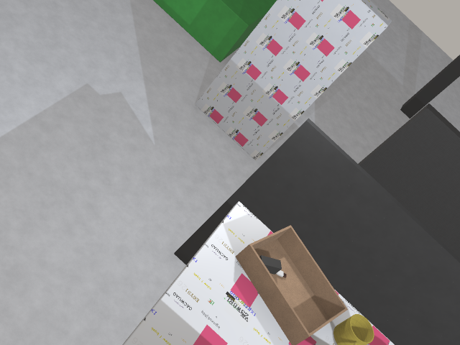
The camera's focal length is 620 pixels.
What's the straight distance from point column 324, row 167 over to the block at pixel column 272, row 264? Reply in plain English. Just about 0.45 m.
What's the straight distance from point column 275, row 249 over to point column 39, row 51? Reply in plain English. Just about 1.64 m.
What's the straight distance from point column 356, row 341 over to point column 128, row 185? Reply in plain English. Just about 1.32 m.
